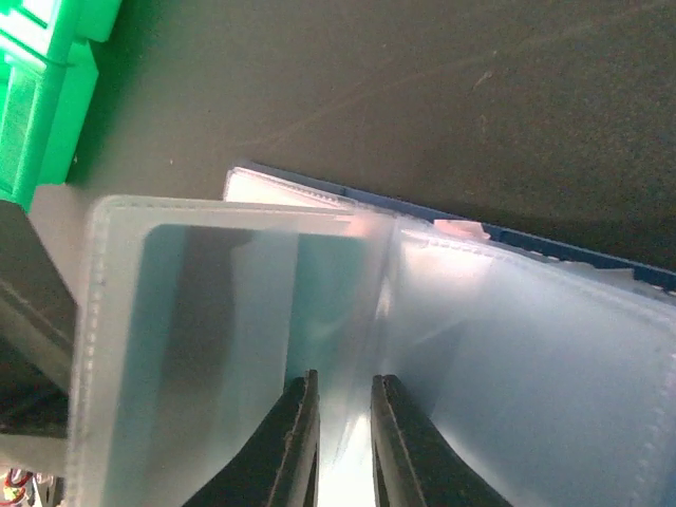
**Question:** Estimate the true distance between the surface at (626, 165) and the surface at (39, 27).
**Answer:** around 26.7 centimeters

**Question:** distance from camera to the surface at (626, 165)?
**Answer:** around 6.9 centimeters

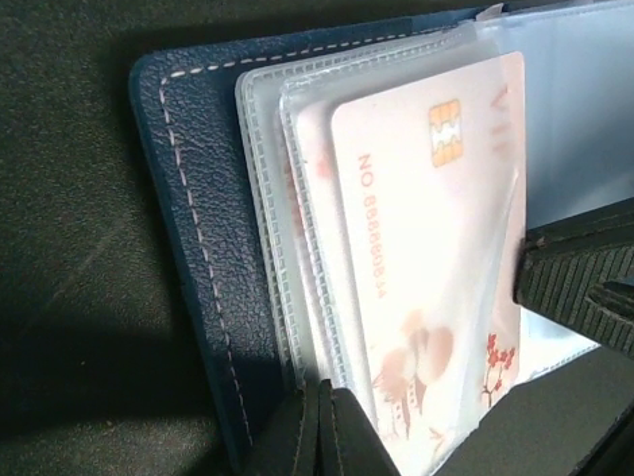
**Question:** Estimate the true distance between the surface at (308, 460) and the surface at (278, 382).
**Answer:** around 2.5 centimeters

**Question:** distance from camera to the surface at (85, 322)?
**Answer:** around 7.4 centimeters

